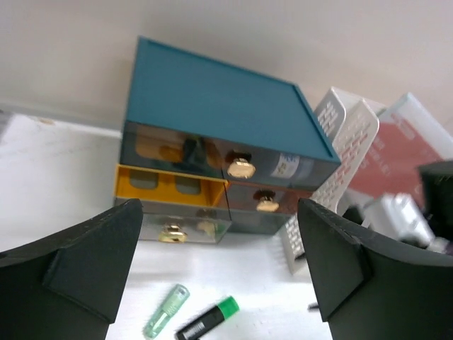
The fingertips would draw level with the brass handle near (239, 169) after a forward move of 0.171m.
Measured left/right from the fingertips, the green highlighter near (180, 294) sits 0.069m left.
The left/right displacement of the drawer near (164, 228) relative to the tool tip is 0.079m left.
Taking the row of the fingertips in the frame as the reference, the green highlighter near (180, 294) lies below it.
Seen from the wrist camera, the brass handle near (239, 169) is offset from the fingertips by 0.022m right.
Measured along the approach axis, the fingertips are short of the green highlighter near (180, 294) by 0.043m.
